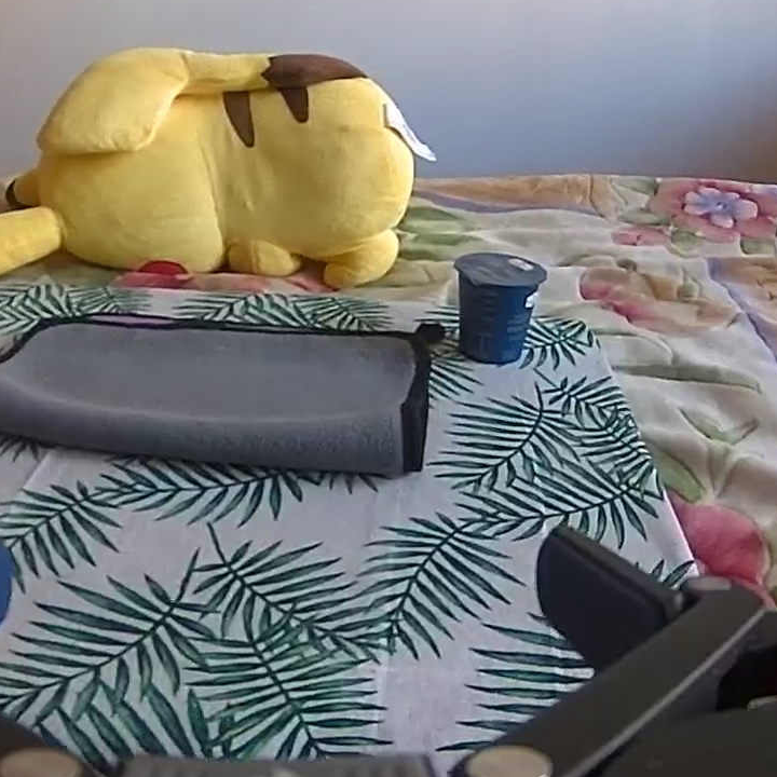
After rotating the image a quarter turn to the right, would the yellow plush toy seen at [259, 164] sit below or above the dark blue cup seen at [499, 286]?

above

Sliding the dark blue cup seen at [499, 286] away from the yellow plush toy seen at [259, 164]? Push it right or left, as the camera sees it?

right

